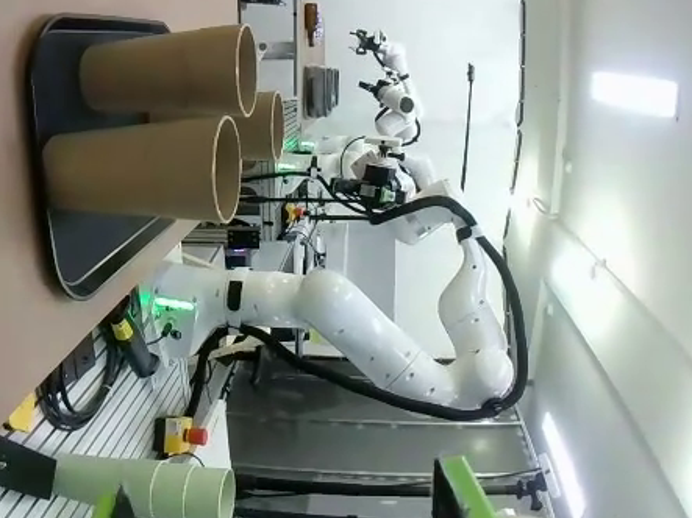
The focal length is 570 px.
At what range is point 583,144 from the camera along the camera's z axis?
12.356 ft

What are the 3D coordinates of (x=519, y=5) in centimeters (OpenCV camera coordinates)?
(138.2, -196.5, 399.3)

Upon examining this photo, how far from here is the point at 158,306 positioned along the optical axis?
0.961 m

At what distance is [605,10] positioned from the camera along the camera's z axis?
3.363 metres

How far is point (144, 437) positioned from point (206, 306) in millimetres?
295

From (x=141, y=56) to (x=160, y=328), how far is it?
634 millimetres

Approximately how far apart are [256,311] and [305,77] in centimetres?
188.6

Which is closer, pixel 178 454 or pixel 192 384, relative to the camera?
pixel 178 454

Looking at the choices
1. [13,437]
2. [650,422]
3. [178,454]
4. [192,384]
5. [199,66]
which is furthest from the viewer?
[650,422]

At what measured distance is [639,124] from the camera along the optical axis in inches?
118.66

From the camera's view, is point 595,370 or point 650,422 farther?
point 595,370

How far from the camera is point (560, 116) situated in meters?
4.205

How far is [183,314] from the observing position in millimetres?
982

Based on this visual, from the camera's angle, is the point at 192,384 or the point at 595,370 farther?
the point at 595,370

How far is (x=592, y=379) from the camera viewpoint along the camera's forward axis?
330.7 cm

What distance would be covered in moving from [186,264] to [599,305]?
2998mm

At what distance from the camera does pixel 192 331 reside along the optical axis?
3.296ft

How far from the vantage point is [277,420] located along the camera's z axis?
12.382 ft

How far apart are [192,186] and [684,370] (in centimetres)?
268.4

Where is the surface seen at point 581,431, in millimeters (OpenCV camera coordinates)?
(1526, 1081, 3306)

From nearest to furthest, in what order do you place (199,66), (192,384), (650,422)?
(199,66)
(192,384)
(650,422)

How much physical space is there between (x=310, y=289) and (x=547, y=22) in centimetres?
397.7

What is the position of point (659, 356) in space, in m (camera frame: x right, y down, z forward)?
(1.627, 0.485, 2.593)
